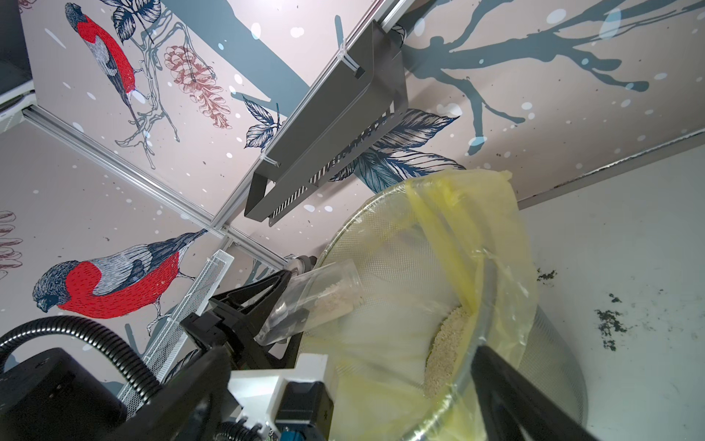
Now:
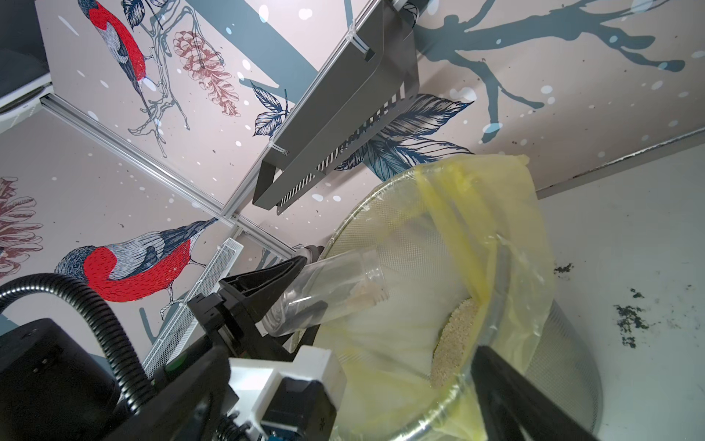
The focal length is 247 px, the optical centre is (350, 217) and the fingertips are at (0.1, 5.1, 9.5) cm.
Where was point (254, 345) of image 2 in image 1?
[252, 357]
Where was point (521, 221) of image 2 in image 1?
[505, 235]
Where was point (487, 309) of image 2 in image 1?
[476, 321]
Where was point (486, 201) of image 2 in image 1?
[473, 216]
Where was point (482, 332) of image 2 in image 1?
[472, 342]
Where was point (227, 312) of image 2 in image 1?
[229, 330]
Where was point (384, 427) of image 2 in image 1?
[382, 438]
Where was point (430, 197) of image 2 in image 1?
[420, 209]
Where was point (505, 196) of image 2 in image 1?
[490, 212]
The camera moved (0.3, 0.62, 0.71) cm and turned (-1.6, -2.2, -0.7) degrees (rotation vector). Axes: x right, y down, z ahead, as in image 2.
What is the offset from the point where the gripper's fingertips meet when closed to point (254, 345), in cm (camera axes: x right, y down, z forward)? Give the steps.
In image 1: (252, 357)
Lens distortion: small
Without the rotation = (252, 357) rotated by (1.6, 2.2, 0.7) degrees = (263, 345)
Shift in x = 263 - 254 = 9 px, too small to triangulate
Depth by eye ~ 19.1 cm
Right of the camera ~ -7.4 cm
Down from the camera ~ 9.2 cm
From the fingertips = (right, down, depth) - fingertips = (-7.4, 9.2, 19.1) - (0.1, 5.1, 9.5) = (-7.5, 4.1, 9.6) cm
Is that point where the fingertips would close? no
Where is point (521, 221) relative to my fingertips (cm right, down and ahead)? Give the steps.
In image 1: (505, 235)
Lens distortion: small
Without the rotation = (505, 235) rotated by (1.6, 2.2, 0.7) degrees = (518, 230)
Shift in y = 230 - 221 = 9 px, too small to triangulate
Depth by eye ~ 16.7 cm
Right of the camera = (x - centre x) * depth / focal length = (521 - 350) * 16.7 / 247 = 11.6 cm
Down from the camera = (y - centre y) * depth / focal length = (221 - 217) * 16.7 / 247 = 0.3 cm
From the fingertips = (right, down, depth) - fingertips = (11.6, 0.3, 16.7) - (0.1, 5.1, 9.5) = (11.5, -4.8, 7.2) cm
Is that point where the fingertips would close? no
